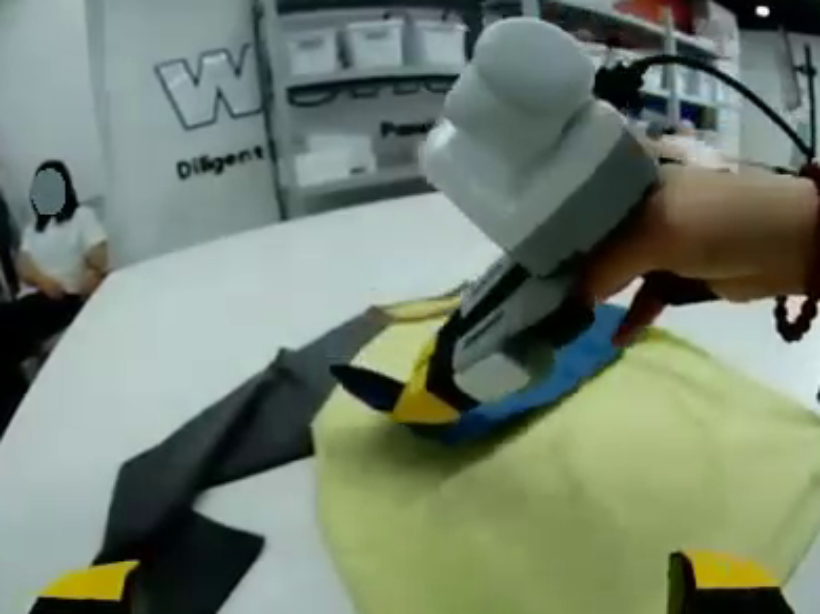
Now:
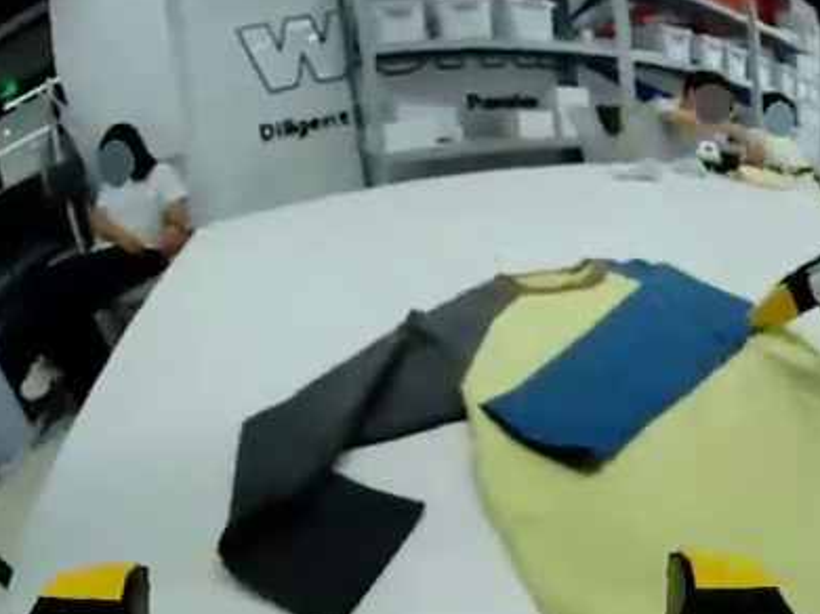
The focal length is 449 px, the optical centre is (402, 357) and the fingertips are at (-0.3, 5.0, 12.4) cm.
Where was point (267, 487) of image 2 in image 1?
[131, 525]
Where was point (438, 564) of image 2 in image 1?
[276, 594]
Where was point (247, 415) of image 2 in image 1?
[127, 457]
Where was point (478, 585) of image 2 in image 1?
[309, 613]
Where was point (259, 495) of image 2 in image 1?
[123, 533]
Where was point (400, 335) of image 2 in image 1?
[265, 375]
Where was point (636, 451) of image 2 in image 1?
[482, 472]
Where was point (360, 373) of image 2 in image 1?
[224, 414]
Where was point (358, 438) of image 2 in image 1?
[216, 476]
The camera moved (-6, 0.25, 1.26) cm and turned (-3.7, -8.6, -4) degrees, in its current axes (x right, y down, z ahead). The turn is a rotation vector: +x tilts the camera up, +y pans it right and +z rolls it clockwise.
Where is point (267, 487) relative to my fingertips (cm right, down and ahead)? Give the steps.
In image 1: (131, 525)
Lens distortion: too large to triangulate
Depth by eye ≈ 24.6 cm
Right of the camera ≈ -7.9 cm
Down from the camera ≈ 7.6 cm
Offset = (right, down, depth) - fingertips = (-7.9, 7.6, 24.6) - (-0.3, 5.0, 12.4) = (-7.6, 2.6, 12.2) cm
Would closing now pinch that exact spot? no
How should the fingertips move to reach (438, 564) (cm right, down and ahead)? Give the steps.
In image 1: (276, 594)
Lens distortion: too large to triangulate
Depth by eye ≈ 20.5 cm
Right of the camera ≈ 1.8 cm
Down from the camera ≈ 10.3 cm
Offset = (right, down, depth) - fingertips = (1.8, 10.3, 20.5) - (-0.3, 5.0, 12.4) = (2.1, 5.3, 8.1) cm
Would closing now pinch that exact spot? no
